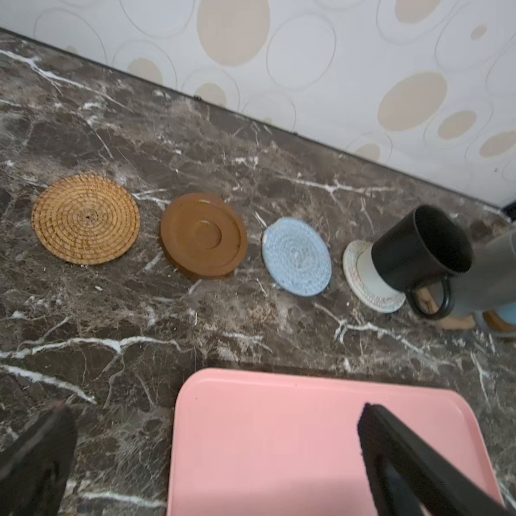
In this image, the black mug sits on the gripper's right.
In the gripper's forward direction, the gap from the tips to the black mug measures 8.8 in.
